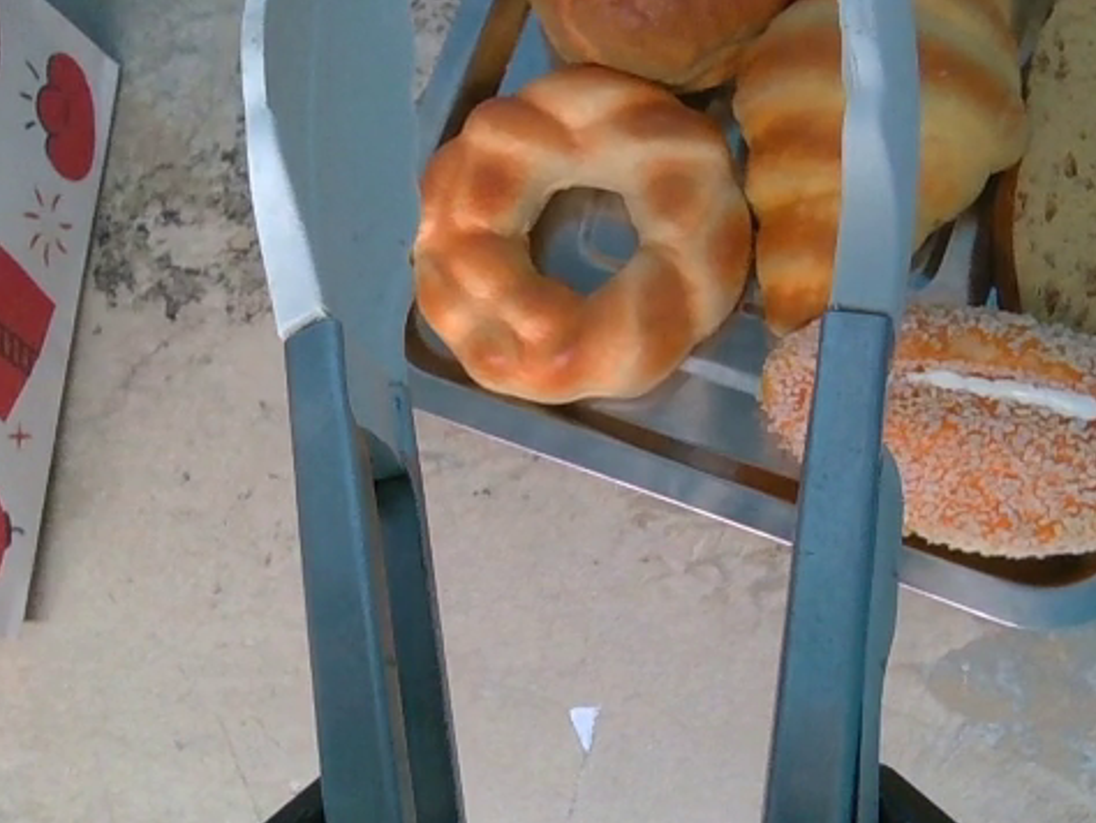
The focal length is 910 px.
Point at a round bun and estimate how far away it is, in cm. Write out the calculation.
Pixel: (588, 125)
Edges: (582, 68), (582, 398)
Size in pixels = 398 - 68 = 330 px
Real size ≈ 10.1 cm
Depth = focal length * real size / size in pixels = 910 * 10.1 / 330 = 27.9 cm
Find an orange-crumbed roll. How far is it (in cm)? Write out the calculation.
Pixel: (1037, 440)
Edges: (1029, 556), (1056, 326)
Size in pixels = sqrt((1056 - 1029)^2 + (556 - 326)^2) = 232 px
Real size ≈ 5.8 cm
Depth = focal length * real size / size in pixels = 910 * 5.8 / 232 = 22.8 cm
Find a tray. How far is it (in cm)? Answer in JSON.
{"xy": [687, 445], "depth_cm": 28.4}
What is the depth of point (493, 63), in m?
0.303
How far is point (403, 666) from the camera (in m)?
0.099
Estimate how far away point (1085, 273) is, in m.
0.246
